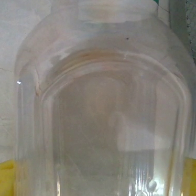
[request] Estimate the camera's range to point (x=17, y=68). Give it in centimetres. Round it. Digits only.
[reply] 10
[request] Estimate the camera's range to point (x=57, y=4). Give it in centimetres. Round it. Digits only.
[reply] 10
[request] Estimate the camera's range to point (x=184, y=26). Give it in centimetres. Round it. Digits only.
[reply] 10
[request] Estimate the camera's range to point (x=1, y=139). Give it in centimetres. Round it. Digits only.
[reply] 11
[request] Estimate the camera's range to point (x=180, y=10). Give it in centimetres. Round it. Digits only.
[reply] 10
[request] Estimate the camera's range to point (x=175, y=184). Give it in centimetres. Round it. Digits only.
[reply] 8
